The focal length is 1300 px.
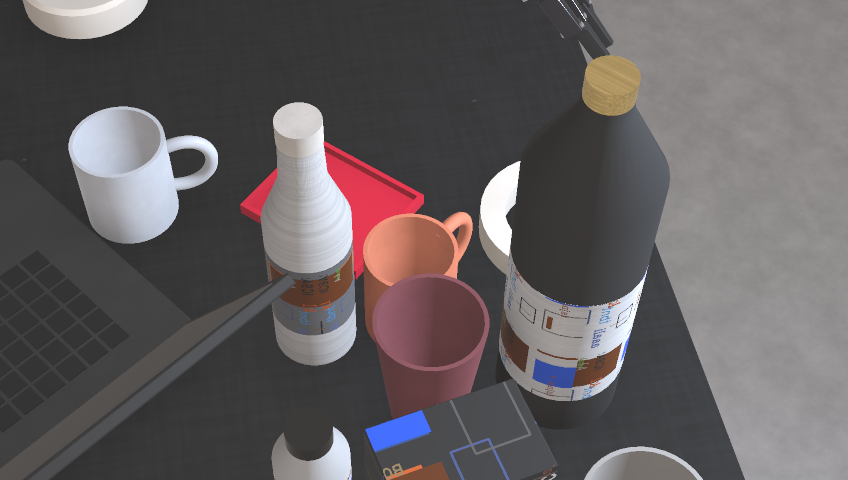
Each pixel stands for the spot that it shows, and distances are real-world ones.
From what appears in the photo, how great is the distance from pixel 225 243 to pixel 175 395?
0.14m

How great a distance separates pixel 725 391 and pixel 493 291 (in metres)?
1.14

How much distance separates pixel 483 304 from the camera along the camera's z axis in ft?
2.79

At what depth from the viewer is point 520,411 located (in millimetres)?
756

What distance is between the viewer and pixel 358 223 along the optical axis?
102.5 centimetres

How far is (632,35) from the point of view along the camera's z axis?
2512mm

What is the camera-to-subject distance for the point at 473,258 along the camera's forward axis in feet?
3.31

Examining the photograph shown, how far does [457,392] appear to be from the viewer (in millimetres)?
859

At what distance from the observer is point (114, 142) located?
3.336 ft

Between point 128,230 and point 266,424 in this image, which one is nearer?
point 266,424

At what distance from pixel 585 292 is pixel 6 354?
42.8 centimetres

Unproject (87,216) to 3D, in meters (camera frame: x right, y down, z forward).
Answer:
(-0.267, -0.019, 1.028)

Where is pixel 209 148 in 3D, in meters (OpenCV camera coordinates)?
(-0.165, -0.070, 0.997)

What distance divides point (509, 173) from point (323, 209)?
0.808ft

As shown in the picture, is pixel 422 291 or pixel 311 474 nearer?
pixel 311 474

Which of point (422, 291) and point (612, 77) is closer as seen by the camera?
point (612, 77)

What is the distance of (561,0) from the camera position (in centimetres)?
97.2
